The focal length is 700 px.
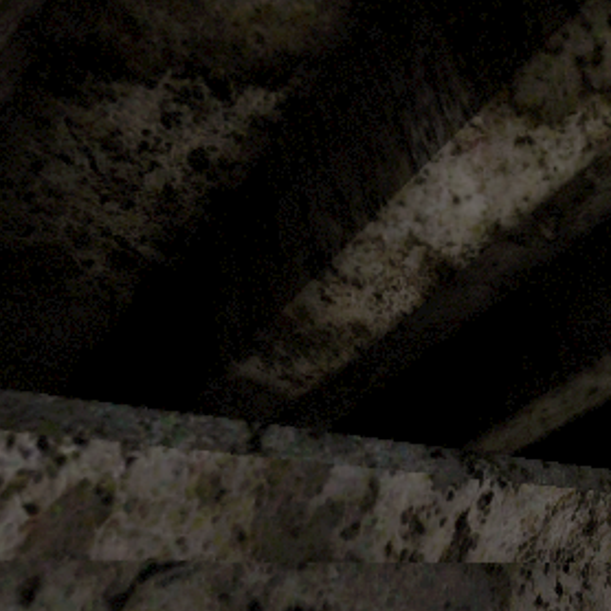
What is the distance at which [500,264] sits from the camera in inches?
43.1

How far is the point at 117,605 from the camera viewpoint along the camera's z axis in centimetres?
65

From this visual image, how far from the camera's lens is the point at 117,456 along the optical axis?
2.05ft

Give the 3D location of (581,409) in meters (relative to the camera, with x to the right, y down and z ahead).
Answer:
(0.50, 0.19, 1.20)

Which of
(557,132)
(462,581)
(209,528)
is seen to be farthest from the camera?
(462,581)

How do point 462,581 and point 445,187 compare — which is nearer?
point 445,187

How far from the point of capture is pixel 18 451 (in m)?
0.59

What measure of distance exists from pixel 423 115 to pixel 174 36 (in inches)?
10.4

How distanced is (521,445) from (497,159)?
80cm

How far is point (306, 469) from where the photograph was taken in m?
0.71

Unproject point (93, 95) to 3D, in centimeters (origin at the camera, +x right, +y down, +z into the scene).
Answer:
(-21, -22, 78)

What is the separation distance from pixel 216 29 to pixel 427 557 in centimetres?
62

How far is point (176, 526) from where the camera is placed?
2.19ft

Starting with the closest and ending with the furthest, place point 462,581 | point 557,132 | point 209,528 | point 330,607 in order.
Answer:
1. point 557,132
2. point 209,528
3. point 330,607
4. point 462,581

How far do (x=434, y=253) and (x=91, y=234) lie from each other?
45cm

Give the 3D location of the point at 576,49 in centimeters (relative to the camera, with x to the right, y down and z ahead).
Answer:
(23, -22, 56)

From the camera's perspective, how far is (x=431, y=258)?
0.79 meters

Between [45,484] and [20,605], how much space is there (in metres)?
0.10

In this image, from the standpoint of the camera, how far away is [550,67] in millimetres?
570

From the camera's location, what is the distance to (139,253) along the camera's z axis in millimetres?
1001

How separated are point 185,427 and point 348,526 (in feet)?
0.71

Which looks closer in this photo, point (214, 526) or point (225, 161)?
point (214, 526)
